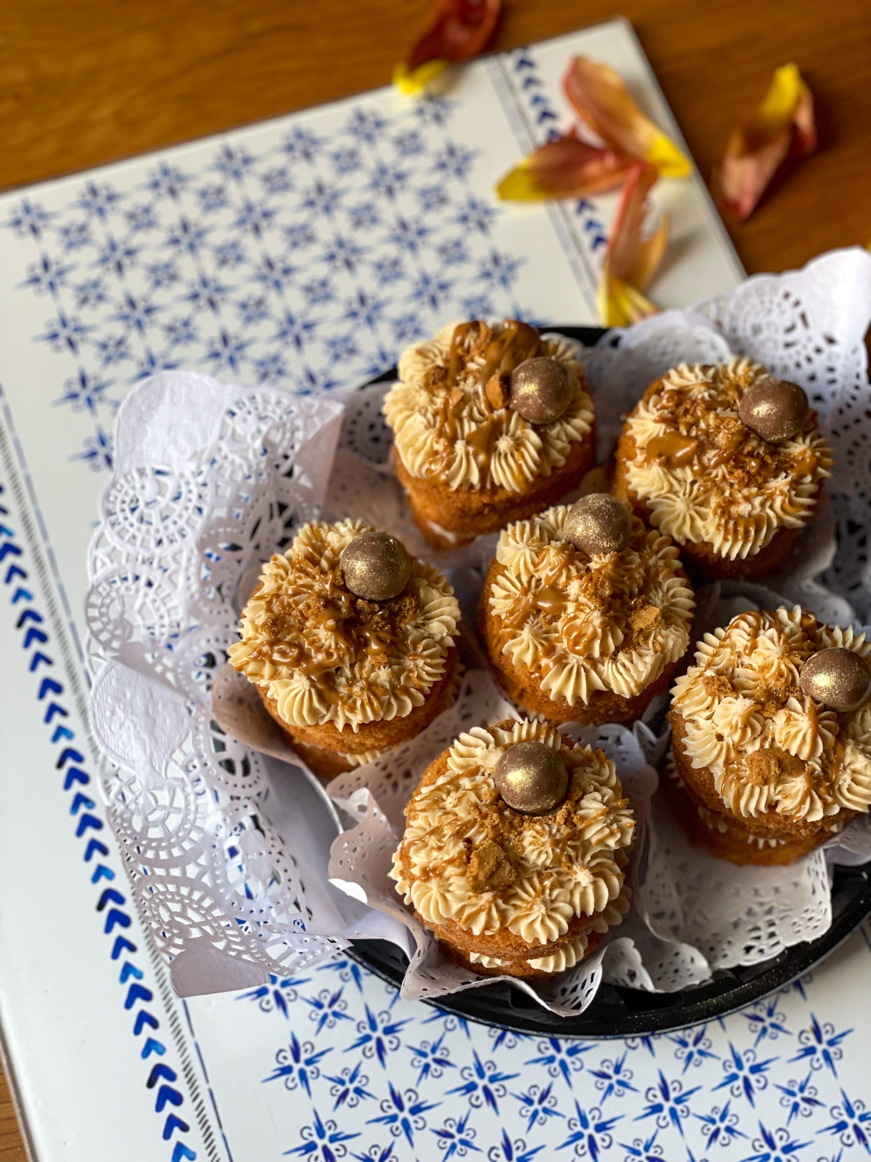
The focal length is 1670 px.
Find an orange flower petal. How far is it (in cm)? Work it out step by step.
Position in the image: (631, 254)
Edges: (620, 325), (645, 165)
Span in pixels = sqrt((645 - 620)**2 + (325 - 165)**2) = 162 px
Real span ~ 5.8 cm
Depth = focal length * real span / span in pixels = 1670 * 5.8 / 162 = 59.8 cm
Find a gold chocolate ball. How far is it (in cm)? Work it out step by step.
Position in the image: (774, 409)
Edges: (738, 412), (808, 408)
Span in pixels = sqrt((808 - 738)**2 + (412 - 408)**2) = 70 px
Real span ~ 2.0 cm
Depth = focal length * real span / span in pixels = 1670 * 2.0 / 70 = 47.7 cm
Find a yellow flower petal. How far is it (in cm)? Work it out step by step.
Position in the image: (620, 117)
Edges: (569, 67), (684, 176)
Span in pixels = sqrt((684 - 569)**2 + (176 - 67)**2) = 158 px
Real span ~ 5.8 cm
Depth = focal length * real span / span in pixels = 1670 * 5.8 / 158 = 61.3 cm
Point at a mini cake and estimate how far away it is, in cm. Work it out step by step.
Position in the image: (348, 644)
Edges: (342, 521), (355, 764)
Span in pixels = sqrt((355 - 342)**2 + (764 - 521)**2) = 243 px
Real span ~ 6.7 cm
Depth = focal length * real span / span in pixels = 1670 * 6.7 / 243 = 46.0 cm
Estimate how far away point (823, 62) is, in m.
0.64
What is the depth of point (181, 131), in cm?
62.1
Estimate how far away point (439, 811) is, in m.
0.44
